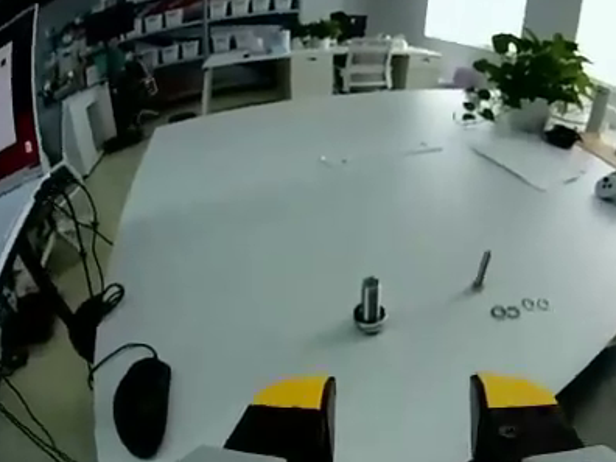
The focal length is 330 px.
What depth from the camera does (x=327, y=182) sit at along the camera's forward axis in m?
0.63

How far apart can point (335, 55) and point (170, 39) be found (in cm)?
327.3

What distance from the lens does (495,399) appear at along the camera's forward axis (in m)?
0.07

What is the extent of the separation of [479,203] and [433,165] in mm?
166

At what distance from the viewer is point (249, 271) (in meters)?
0.45

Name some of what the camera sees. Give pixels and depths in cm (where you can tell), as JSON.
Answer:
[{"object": "potted plant", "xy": [535, 49], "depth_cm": 76.5}, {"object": "washers", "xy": [515, 311], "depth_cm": 34.0}, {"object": "black mouse", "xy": [139, 408]}, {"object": "stud", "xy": [481, 269], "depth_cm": 36.2}]

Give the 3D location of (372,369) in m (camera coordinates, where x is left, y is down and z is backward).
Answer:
(-0.061, 0.144, -0.315)

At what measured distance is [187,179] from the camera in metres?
0.70

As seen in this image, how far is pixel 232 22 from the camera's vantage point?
4.58 metres

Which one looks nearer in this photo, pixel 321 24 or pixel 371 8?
pixel 321 24

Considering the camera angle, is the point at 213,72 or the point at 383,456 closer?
the point at 383,456

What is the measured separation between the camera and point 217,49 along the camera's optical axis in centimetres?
467.2

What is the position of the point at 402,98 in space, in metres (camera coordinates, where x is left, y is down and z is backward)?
(-0.340, -0.511, -1.153)

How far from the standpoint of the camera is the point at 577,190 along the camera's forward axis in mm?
568

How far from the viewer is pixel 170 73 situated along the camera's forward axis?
15.082ft

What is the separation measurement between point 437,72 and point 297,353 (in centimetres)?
371.0

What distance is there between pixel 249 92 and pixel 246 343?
4928mm

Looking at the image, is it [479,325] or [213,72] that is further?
[213,72]
